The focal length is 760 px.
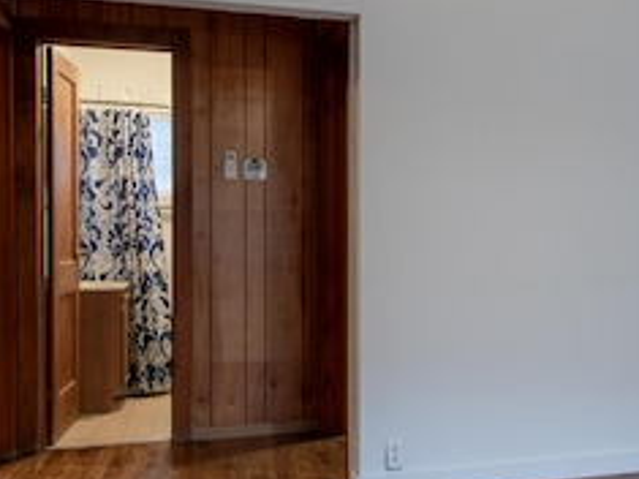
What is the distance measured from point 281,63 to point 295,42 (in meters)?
0.15

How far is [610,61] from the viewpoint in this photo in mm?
3424

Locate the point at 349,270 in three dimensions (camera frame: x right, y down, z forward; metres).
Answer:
(0.16, 0.14, 3.50)

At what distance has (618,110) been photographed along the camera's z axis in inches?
136

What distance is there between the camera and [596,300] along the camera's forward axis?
348cm

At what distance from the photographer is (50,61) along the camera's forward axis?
14.2 feet

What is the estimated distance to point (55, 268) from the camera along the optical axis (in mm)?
4474

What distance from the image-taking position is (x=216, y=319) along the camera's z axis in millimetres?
4494

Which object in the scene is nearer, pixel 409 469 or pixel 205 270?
pixel 409 469

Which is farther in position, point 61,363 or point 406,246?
point 61,363

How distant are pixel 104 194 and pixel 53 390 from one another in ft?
5.81

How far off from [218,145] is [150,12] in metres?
0.79

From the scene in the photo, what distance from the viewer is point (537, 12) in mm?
3359

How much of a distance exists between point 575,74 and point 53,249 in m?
2.90

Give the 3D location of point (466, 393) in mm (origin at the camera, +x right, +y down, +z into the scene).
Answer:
(688, 694, 3414)

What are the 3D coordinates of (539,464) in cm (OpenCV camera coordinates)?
(105, 105, 348)

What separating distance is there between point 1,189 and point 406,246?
2121mm

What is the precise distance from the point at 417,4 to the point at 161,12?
5.19 ft

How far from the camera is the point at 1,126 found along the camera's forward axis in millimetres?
4106

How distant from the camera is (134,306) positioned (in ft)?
18.9
